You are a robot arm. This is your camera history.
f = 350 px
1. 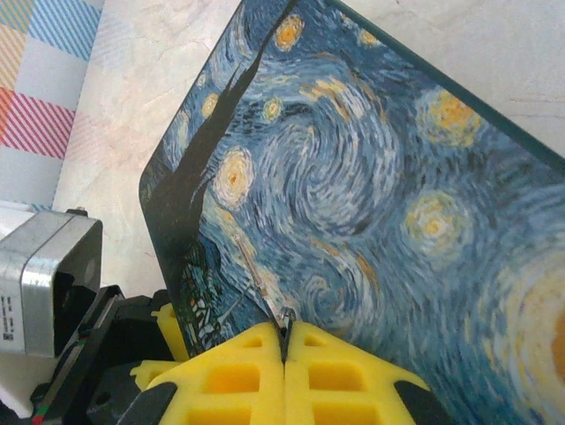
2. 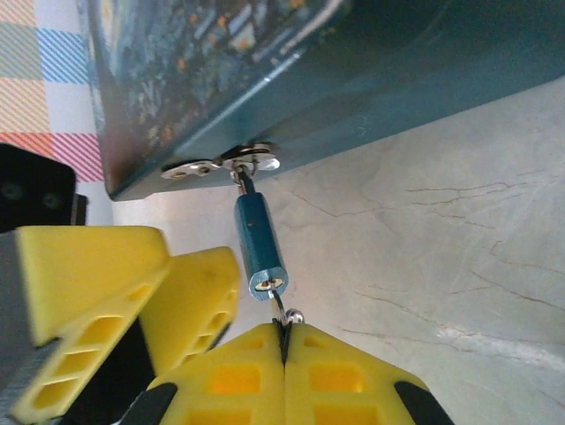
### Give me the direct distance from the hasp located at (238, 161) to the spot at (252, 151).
0.7 centimetres

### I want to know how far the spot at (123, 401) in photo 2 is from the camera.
14.9 centimetres

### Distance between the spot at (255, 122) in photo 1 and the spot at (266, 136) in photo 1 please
0.9 centimetres

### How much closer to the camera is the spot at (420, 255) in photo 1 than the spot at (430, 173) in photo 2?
2.9 centimetres

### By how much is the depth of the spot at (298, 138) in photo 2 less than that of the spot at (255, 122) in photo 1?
3.6 centimetres

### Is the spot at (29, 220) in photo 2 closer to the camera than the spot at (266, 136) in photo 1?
no

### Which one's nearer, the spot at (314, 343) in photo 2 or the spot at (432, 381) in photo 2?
the spot at (314, 343) in photo 2

